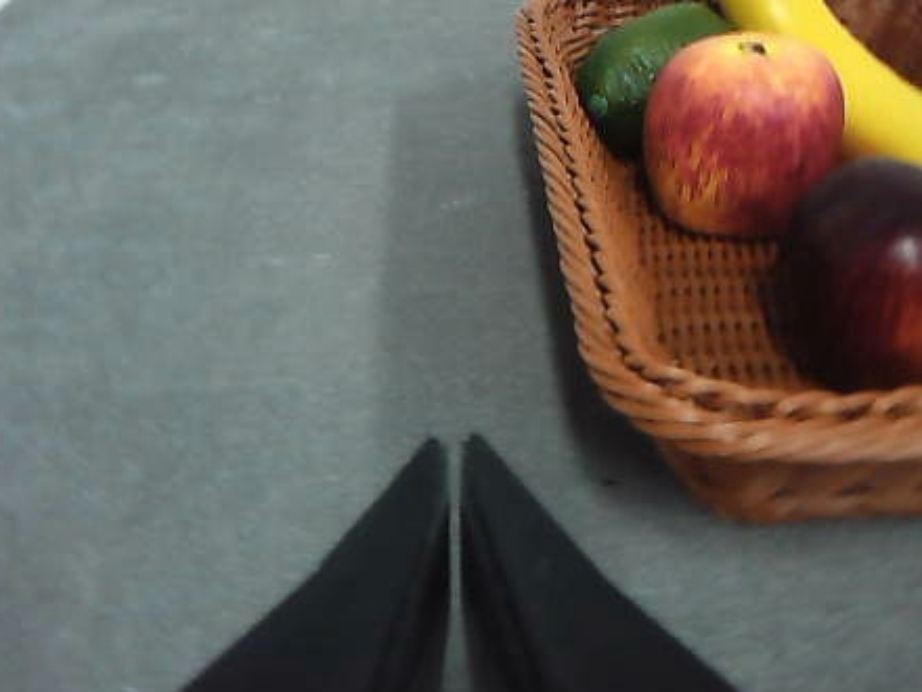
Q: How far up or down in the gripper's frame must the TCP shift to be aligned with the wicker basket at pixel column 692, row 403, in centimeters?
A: The gripper should go 3.8 centimeters down.
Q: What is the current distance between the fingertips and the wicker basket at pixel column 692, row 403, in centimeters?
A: That's about 10.3 centimeters.
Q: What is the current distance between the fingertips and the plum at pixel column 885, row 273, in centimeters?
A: That's about 17.5 centimeters.
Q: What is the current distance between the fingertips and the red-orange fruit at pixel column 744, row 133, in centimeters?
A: That's about 22.7 centimeters.
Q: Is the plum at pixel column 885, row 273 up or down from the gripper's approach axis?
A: It's down.
